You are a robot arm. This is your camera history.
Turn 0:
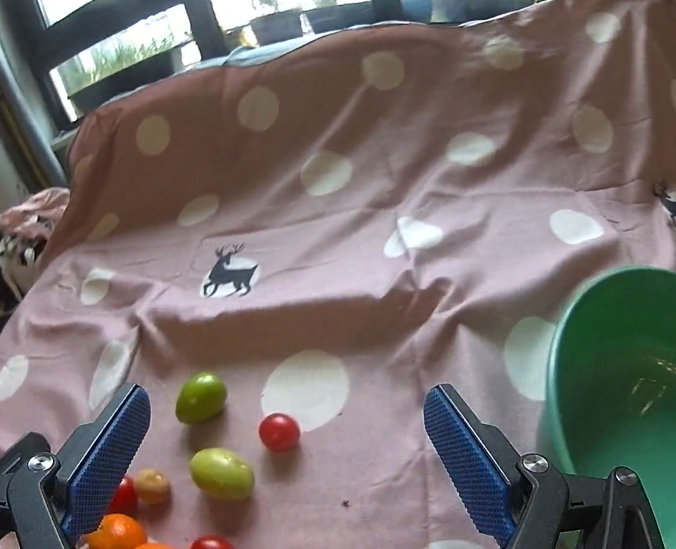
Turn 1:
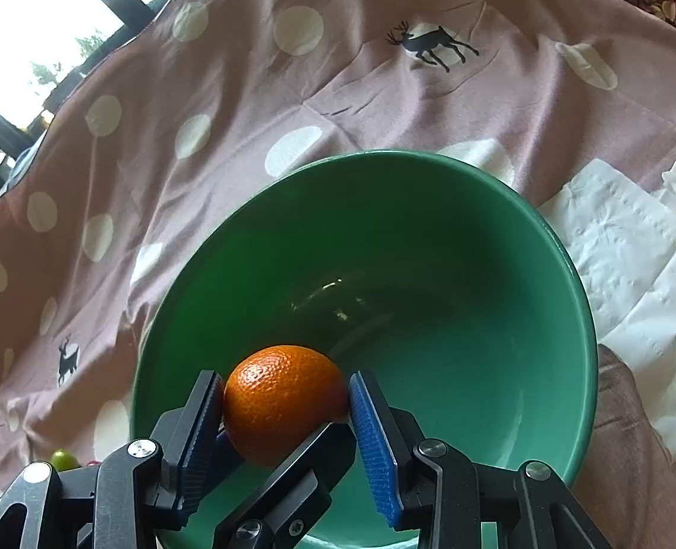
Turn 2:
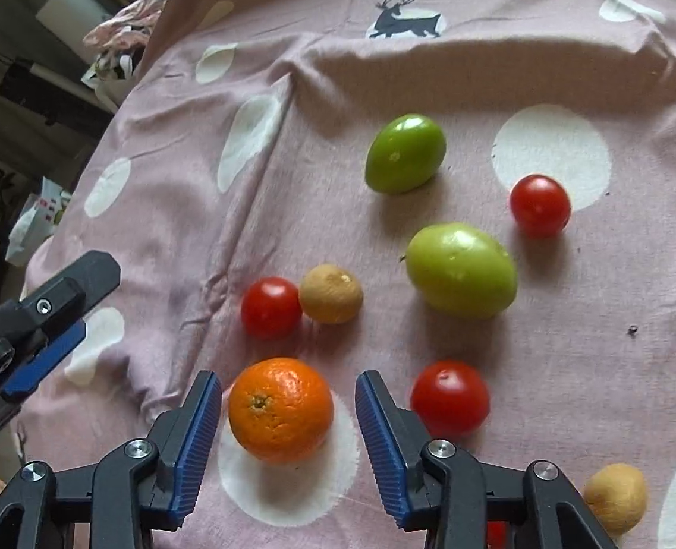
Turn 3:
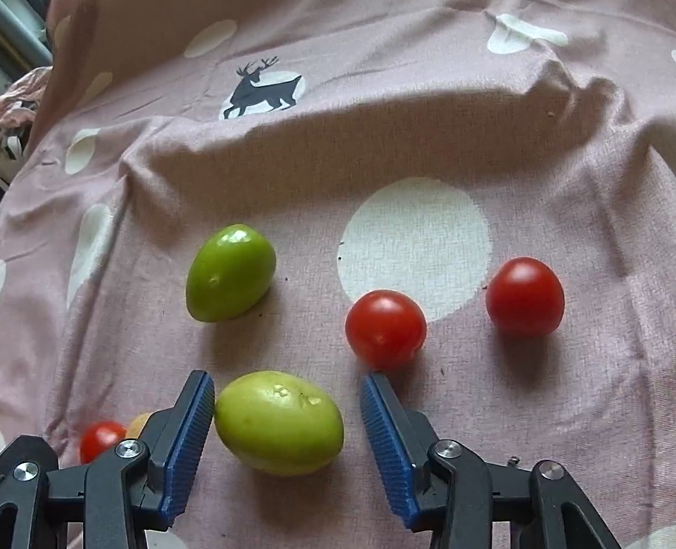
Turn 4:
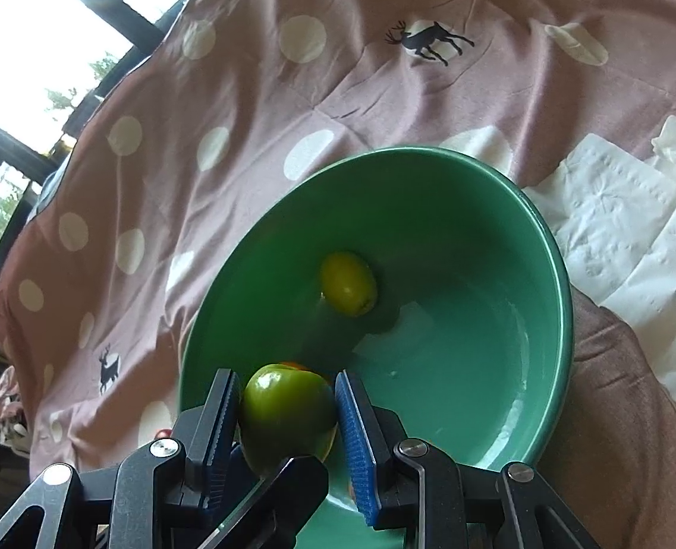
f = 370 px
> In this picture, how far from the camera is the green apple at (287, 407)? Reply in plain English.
From the lens, the green apple at (287, 407) is about 10.0 centimeters away.
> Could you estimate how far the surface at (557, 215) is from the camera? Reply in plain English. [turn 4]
The camera sees the surface at (557, 215) at a depth of 19.8 centimeters.
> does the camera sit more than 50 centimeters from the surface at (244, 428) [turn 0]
No.
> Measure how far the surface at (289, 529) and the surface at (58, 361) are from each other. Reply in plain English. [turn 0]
In the real scene, the surface at (289, 529) and the surface at (58, 361) are separated by 32.1 centimeters, point to point.
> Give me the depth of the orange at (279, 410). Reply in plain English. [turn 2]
The orange at (279, 410) appears at a camera distance of 12.2 centimeters.
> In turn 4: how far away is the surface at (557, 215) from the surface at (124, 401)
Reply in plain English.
distance from the surface at (124, 401) to the surface at (557, 215) is roughly 43.0 centimeters
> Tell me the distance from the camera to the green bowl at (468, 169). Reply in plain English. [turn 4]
The green bowl at (468, 169) sits 15.0 centimeters from the camera.
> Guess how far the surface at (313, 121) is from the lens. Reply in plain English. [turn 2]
The distance from the camera to the surface at (313, 121) is 21.6 centimeters.
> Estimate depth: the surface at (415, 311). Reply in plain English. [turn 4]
The camera sees the surface at (415, 311) at a depth of 21.8 centimeters.
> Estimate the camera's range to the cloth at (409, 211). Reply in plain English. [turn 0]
The camera is separated from the cloth at (409, 211) by 39.2 centimeters.
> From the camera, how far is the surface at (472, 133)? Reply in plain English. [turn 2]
The photo places the surface at (472, 133) at a depth of 18.3 centimeters.
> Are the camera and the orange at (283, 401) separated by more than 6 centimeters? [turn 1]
Yes.
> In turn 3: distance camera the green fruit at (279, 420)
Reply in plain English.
The green fruit at (279, 420) is at a depth of 10.3 centimeters.
